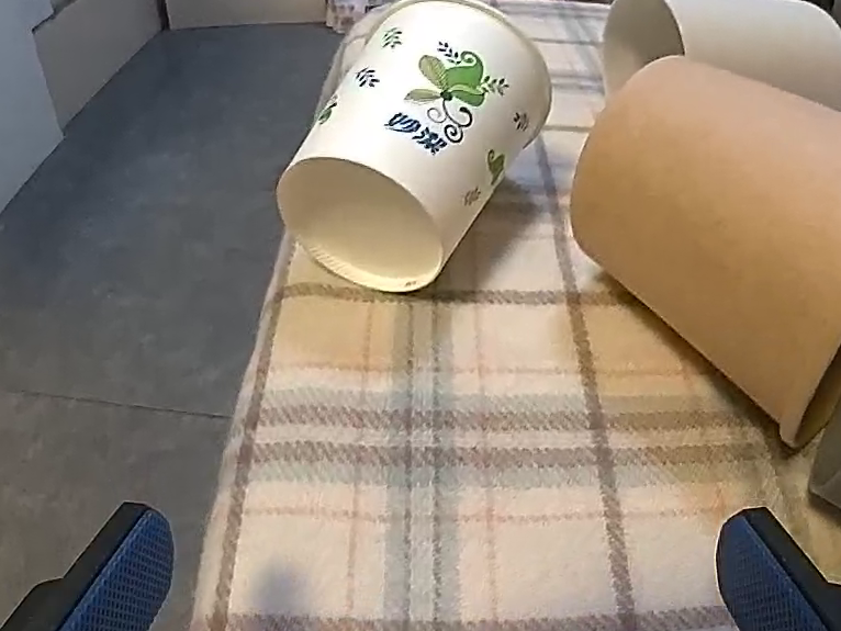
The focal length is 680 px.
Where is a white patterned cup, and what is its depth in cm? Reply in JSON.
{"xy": [440, 97], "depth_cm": 18.5}
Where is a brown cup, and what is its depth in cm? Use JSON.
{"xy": [757, 216], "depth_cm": 14.0}
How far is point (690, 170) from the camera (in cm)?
15.4
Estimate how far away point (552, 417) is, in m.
0.178
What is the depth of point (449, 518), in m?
0.157
